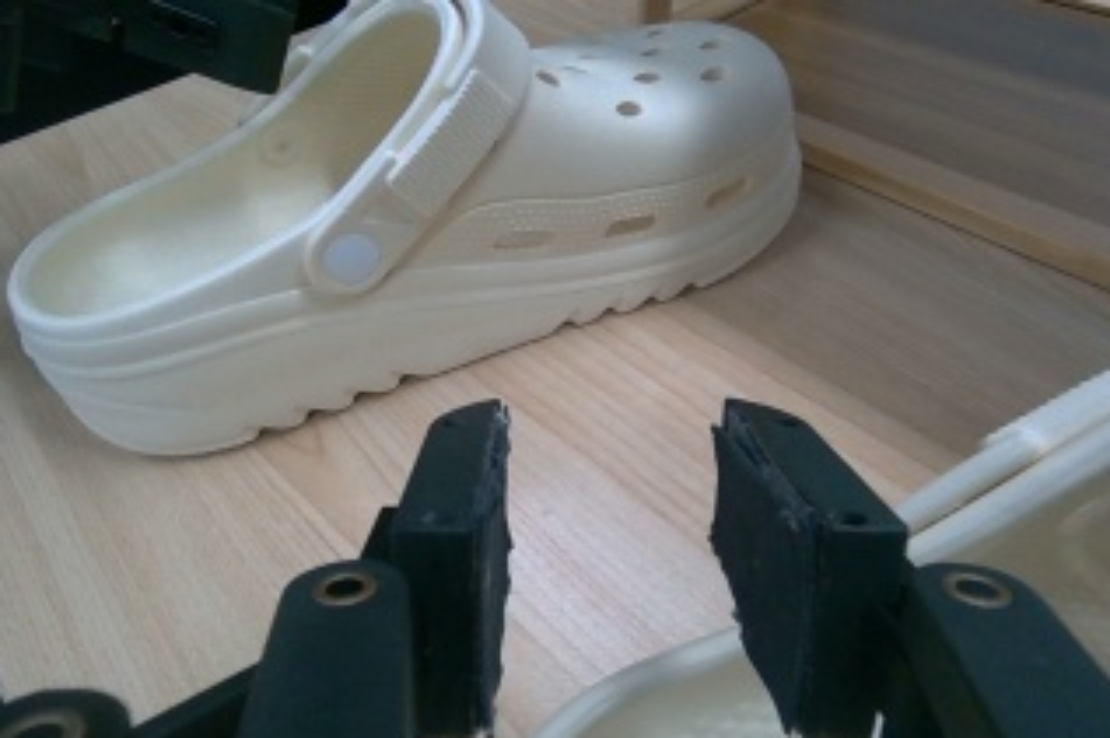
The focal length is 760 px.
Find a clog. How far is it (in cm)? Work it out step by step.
Pixel: (481, 187)
Endpoints: (15, 321), (776, 60)
Size in the image = sqrt((776 - 15)^2 + (321 - 60)^2) = 805 px
Physical size: about 24.5 cm
Depth = focal length * physical size / size in the image = 760 * 24.5 / 805 = 23.1 cm
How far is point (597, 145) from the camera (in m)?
0.226
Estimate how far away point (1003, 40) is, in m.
0.373
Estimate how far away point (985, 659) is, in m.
0.060
